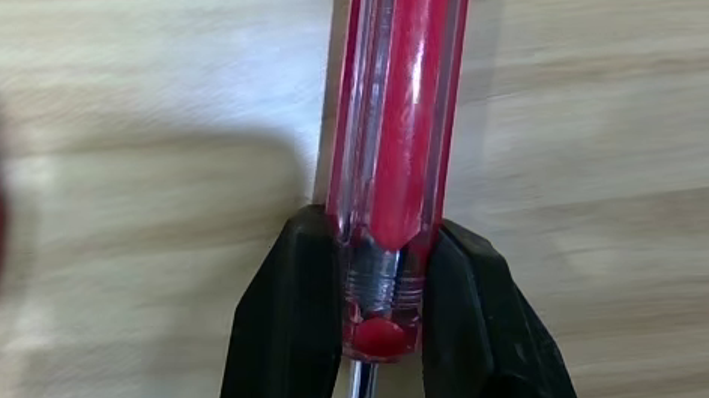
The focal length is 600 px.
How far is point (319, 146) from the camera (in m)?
0.119
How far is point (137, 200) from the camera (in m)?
0.115
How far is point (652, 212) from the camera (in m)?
0.123
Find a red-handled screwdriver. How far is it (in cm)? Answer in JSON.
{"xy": [395, 95], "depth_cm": 10.1}
